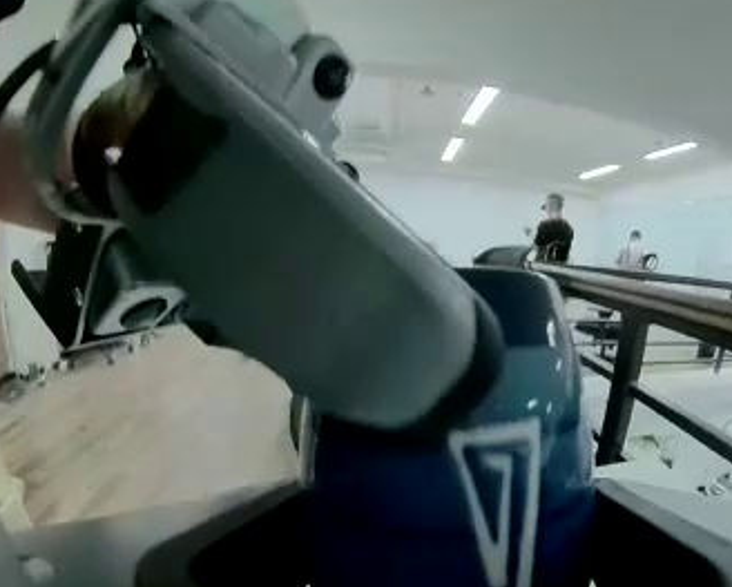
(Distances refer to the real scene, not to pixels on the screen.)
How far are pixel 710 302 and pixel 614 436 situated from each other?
41.2 cm

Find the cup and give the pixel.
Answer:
[454, 494]

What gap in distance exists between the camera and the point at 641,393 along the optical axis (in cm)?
54.4

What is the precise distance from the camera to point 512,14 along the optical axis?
5.617 feet

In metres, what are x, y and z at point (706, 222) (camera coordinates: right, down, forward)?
(4.997, -1.241, 3.420)

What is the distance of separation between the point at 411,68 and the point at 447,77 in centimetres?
24.6

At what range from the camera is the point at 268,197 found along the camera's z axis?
50 millimetres

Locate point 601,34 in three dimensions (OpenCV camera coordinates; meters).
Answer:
(1.458, -1.835, 1.632)

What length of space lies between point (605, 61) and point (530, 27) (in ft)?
1.946

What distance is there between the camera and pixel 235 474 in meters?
1.649

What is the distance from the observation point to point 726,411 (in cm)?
192.5

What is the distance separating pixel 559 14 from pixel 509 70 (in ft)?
1.749

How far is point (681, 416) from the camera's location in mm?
422

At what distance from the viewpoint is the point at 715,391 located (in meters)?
1.878

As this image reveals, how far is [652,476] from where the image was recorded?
1.023ft
